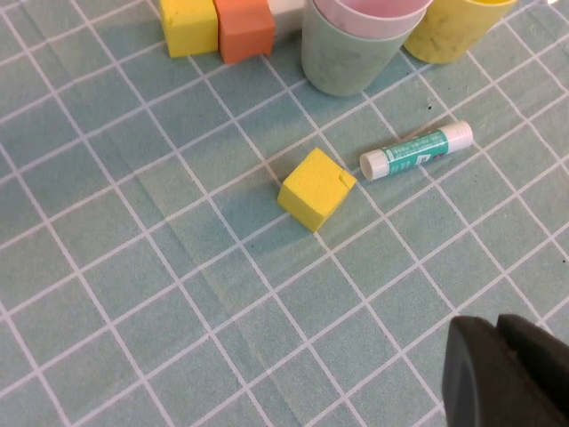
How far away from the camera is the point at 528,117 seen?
1.413ft

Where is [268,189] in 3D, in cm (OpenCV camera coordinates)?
(-1.3, -2.1, 38.1)

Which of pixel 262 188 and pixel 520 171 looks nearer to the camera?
pixel 262 188

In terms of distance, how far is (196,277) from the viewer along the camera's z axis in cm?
35.4

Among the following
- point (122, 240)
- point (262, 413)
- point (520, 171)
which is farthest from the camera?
point (520, 171)

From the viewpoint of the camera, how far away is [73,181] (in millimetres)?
364

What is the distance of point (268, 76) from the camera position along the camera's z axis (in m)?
0.409

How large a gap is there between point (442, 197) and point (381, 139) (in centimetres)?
6.2

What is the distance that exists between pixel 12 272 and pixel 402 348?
25.3 cm

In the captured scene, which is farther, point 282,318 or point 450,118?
point 450,118

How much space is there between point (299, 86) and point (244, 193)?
9.7 centimetres

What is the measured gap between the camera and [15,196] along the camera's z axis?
0.356 m

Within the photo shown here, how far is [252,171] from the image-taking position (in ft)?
1.259

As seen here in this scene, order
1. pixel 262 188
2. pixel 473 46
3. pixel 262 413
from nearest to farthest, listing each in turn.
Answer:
pixel 262 413 → pixel 262 188 → pixel 473 46

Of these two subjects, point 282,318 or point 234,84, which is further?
point 234,84

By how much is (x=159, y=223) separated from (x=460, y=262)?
0.211 metres

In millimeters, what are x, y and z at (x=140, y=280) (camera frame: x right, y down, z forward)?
(-94, 39, 350)

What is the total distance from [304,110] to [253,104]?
0.038 metres

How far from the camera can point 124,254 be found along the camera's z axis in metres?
0.353

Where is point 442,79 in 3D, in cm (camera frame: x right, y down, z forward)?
(12.2, -11.1, 43.0)

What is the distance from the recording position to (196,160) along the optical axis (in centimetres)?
38.0

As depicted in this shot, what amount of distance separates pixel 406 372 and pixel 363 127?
0.178 meters

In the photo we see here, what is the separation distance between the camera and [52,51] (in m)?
0.393
